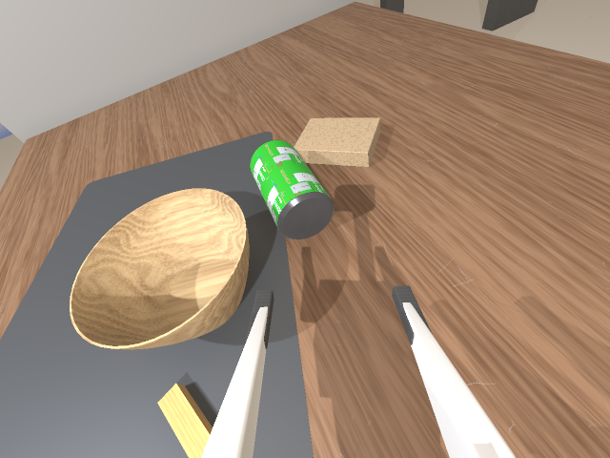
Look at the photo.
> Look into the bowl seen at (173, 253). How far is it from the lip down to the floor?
8.1 cm.
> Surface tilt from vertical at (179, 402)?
90 degrees.
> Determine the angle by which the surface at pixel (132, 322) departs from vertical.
25 degrees.
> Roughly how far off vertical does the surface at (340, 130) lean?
90 degrees.
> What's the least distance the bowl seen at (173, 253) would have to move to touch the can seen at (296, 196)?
3.6 cm.
